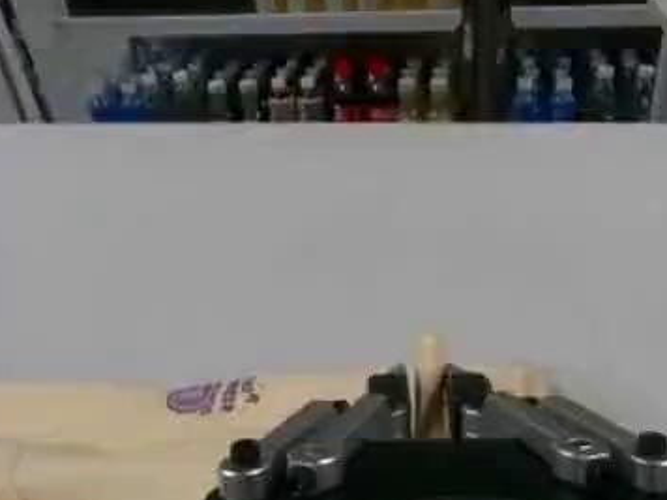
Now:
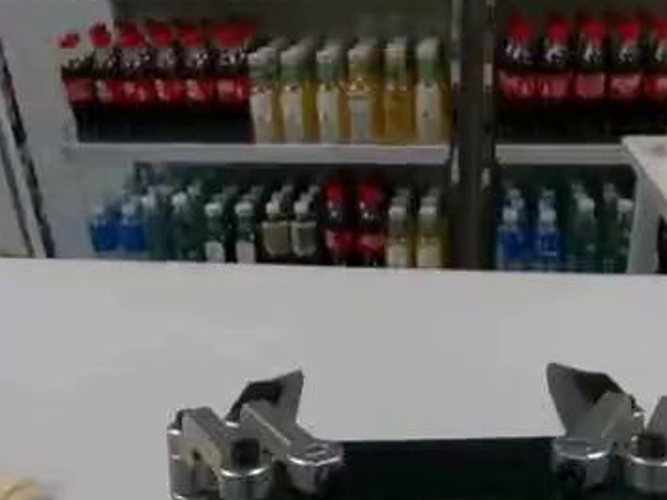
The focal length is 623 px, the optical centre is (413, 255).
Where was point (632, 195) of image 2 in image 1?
[654, 60]
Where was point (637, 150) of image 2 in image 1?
[665, 6]
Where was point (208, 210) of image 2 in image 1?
[211, 87]
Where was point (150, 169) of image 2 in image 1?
[147, 47]
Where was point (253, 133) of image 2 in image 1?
[253, 2]
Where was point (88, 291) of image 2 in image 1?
[100, 151]
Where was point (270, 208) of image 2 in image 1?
[276, 84]
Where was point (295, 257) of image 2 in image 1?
hidden
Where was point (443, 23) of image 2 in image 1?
out of view
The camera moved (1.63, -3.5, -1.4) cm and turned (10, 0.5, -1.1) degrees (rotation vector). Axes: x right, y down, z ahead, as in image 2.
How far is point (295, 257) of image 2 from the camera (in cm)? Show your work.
In image 1: hidden, so can't triangulate
Depth by eye ≈ 146.1 cm
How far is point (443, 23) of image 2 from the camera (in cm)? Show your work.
In image 1: out of view, so can't triangulate
Depth by eye ≈ 155.6 cm
